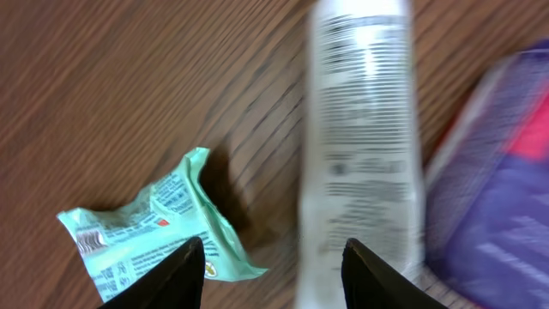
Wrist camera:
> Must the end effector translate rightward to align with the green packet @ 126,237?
No.
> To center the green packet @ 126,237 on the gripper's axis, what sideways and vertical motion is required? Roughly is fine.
Left by 0.09 m, then down by 0.05 m.
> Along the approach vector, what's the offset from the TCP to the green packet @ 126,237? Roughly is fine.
0.07 m.
